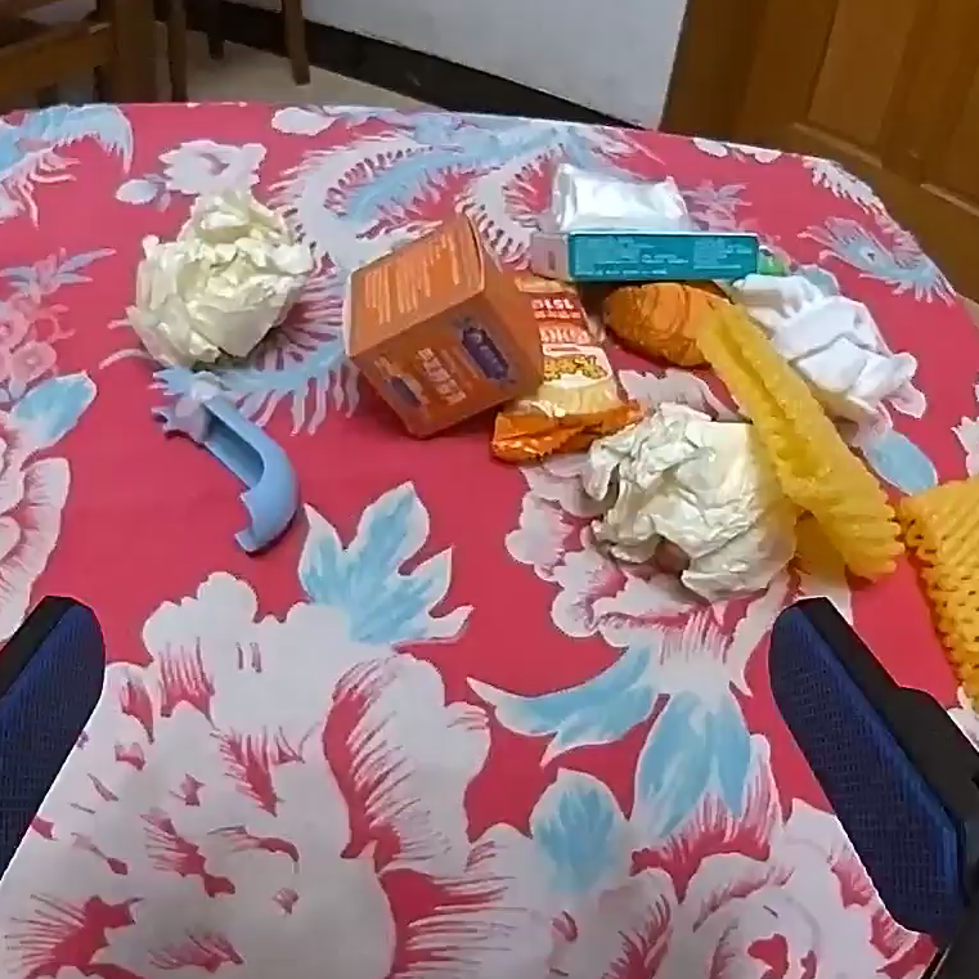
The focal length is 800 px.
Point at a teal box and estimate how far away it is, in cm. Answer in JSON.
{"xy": [593, 257], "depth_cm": 31.2}
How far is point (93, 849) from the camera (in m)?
0.16
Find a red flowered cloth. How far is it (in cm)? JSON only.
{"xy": [436, 832], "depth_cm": 17.2}
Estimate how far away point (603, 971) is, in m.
0.15
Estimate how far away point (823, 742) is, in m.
0.09
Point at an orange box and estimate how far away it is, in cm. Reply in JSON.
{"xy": [444, 338], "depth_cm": 24.3}
